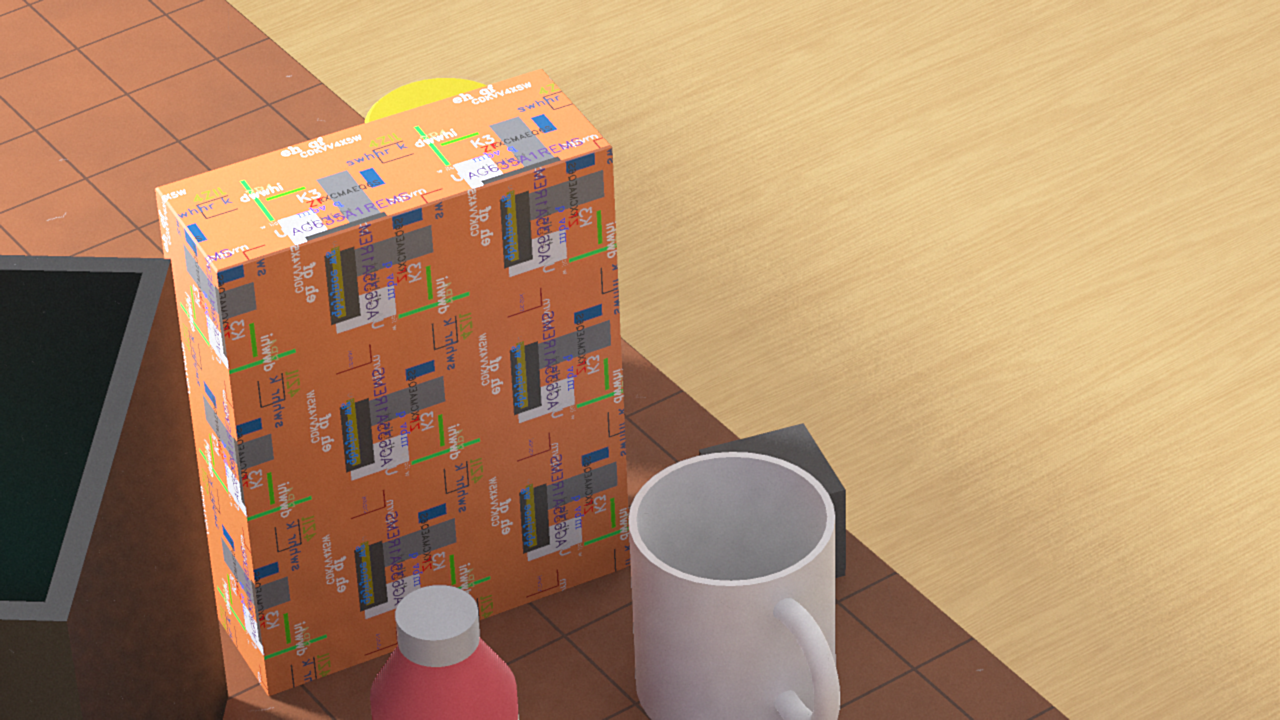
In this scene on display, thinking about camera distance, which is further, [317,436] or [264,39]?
[264,39]

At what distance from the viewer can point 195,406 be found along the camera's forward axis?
1543 mm

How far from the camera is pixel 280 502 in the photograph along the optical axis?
5.012 feet

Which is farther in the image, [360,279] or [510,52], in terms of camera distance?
[510,52]

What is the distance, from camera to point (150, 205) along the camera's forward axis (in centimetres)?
185.3

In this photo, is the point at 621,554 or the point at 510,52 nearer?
the point at 621,554

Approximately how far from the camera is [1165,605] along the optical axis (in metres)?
2.748

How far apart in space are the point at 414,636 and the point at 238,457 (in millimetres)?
131

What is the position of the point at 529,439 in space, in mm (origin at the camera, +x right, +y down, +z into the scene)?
(-44, 32, 1571)

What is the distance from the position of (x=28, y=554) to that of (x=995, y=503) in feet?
4.589

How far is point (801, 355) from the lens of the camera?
2985mm

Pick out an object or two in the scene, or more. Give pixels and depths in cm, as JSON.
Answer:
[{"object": "mug", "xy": [738, 623], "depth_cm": 150.9}]

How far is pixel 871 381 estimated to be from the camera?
2957mm

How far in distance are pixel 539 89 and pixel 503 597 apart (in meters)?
0.218

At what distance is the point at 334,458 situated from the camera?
1528 millimetres

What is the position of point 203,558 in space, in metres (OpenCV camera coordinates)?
(-0.170, 0.077, 1.525)

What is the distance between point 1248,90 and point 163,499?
76.47 inches

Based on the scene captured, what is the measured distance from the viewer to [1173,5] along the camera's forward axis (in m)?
3.349
